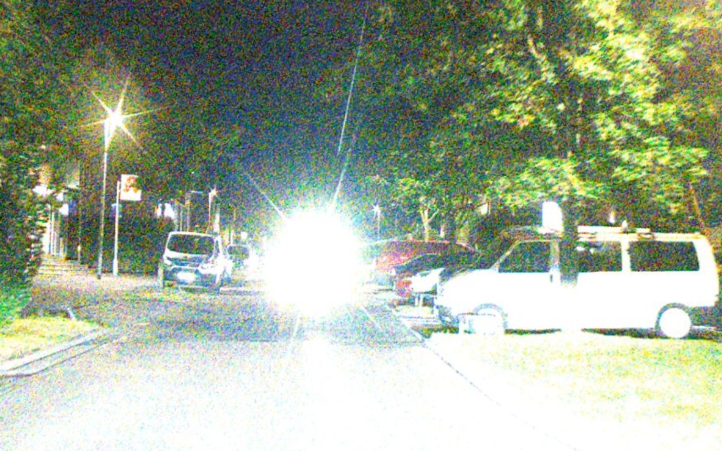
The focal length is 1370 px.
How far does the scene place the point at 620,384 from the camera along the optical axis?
49.0ft

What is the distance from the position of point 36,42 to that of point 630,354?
966 centimetres

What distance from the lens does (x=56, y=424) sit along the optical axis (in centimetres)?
1175

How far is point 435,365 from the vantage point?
62.0ft

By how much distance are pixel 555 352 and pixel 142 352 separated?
238 inches

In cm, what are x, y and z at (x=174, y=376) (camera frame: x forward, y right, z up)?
(1655, -225, -174)

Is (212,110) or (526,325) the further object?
(212,110)

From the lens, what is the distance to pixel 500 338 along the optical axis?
876 inches

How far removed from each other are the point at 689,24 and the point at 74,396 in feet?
39.5

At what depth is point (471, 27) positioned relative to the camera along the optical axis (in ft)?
83.2

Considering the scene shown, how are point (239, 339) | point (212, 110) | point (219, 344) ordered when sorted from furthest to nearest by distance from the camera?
point (212, 110)
point (239, 339)
point (219, 344)

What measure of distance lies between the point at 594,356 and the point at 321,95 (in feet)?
23.8

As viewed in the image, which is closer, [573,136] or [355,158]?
[573,136]

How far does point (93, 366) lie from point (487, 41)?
455 inches

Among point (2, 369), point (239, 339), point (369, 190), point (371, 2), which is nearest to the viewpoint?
point (2, 369)

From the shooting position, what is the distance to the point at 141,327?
88.4ft

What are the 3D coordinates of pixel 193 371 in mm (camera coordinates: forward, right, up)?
(17163, -2109, -1748)

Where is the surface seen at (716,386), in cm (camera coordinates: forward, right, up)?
(1474, 384, -166)

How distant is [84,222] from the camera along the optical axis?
71.6m

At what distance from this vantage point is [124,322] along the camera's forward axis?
92.2ft

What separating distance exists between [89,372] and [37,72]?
5413 mm

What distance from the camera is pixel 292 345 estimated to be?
74.4 feet

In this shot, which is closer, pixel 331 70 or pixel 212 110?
pixel 331 70
